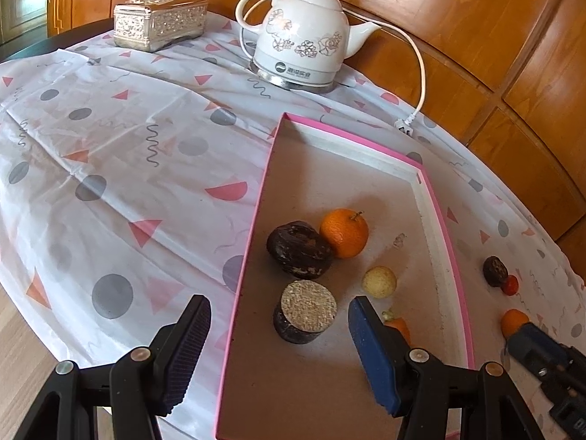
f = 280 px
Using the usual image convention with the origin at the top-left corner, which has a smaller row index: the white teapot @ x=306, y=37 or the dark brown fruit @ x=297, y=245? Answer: The white teapot
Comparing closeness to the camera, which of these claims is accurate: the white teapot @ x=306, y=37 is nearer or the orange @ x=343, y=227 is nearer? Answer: The orange is nearer
